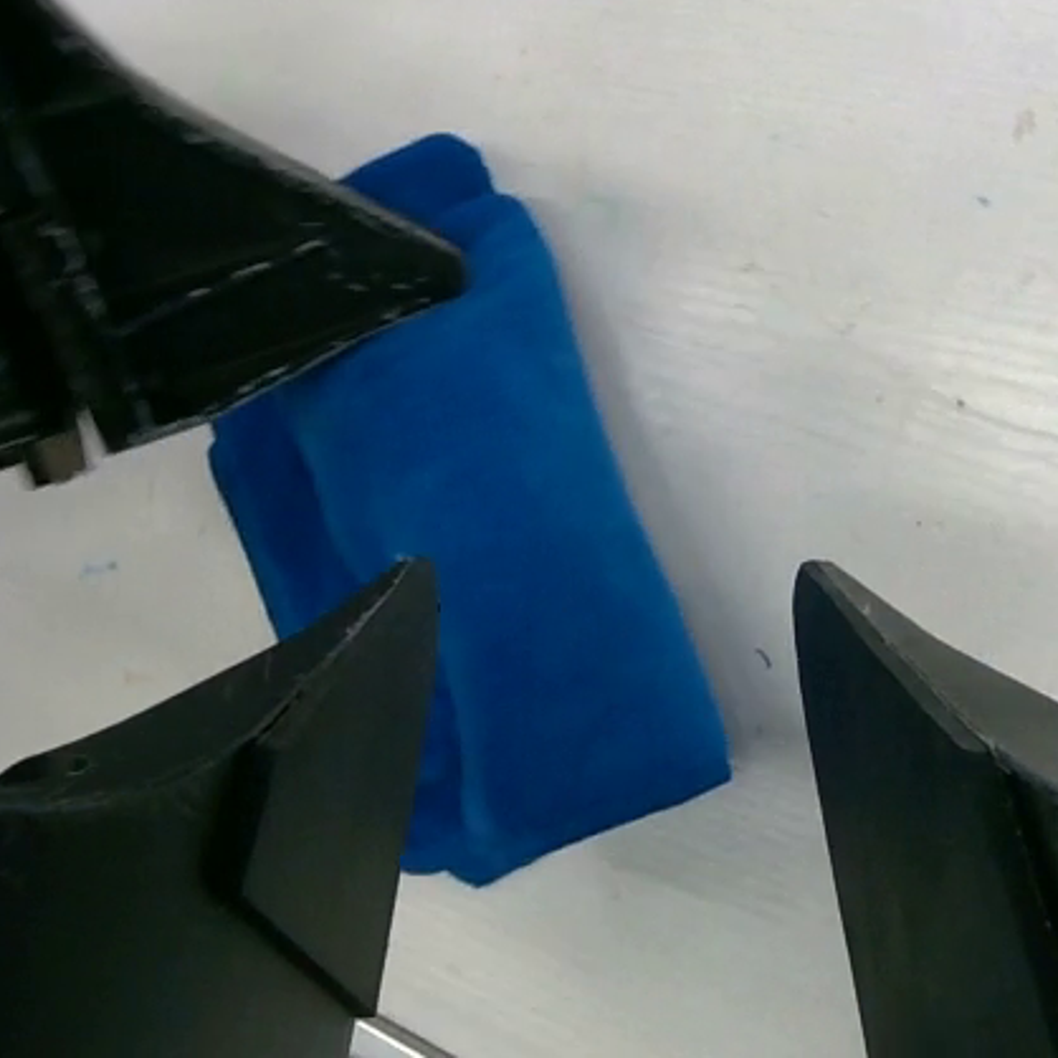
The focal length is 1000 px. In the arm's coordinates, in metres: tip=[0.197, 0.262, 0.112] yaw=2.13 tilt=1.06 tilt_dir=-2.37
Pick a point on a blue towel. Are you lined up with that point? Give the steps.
Blue towel: at (446, 444)
Where the gripper would land, going straight down: (770, 596)
Error right in the image ≈ -0.060 m
Error up in the image ≈ 0.033 m
Image right, in the arm's axes = (cos(yaw), sin(yaw)) = (cos(2.13), sin(2.13)) = (-0.531, 0.848)
Image up, in the arm's axes = (-sin(yaw), cos(yaw)) = (-0.848, -0.531)
Move = error right × image right + error up × image up = -0.060 × (-0.531, 0.848) + 0.033 × (-0.848, -0.531) = (0.004, -0.068) m
Goal = tip + move = (0.197, 0.262) + (0.004, -0.068) = (0.201, 0.194) m
Length of the move = √(0.004² + (-0.068)²) = 0.068 m
Lined up (within 0.02 m)? 0.068 ≥ 0.02, so no
